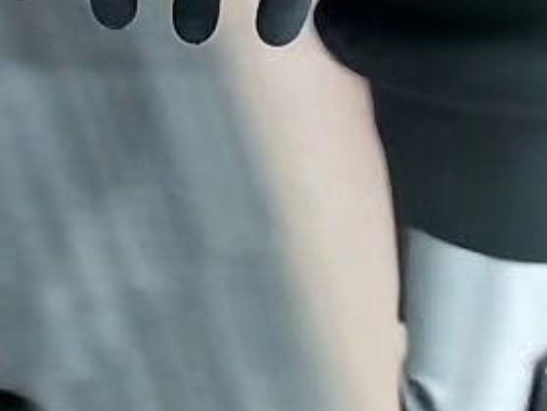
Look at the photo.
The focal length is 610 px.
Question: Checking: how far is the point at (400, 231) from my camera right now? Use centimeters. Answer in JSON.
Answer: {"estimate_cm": 7.1}

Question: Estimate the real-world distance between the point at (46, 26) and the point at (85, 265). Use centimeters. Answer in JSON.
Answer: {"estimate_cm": 23.1}

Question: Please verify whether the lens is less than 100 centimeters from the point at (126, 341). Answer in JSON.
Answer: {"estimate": true}

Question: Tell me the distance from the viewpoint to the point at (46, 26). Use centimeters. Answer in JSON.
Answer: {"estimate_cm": 53.9}

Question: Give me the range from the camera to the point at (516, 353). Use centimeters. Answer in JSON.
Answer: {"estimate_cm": 6.9}

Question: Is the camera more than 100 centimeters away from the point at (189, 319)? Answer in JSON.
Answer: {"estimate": false}

